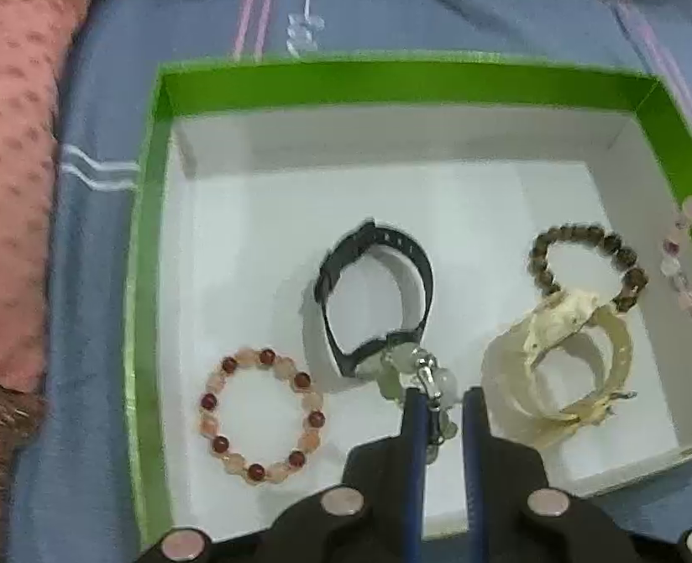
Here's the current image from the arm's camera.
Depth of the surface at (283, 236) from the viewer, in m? 0.267
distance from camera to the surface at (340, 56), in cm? 22.7
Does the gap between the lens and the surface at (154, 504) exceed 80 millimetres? yes
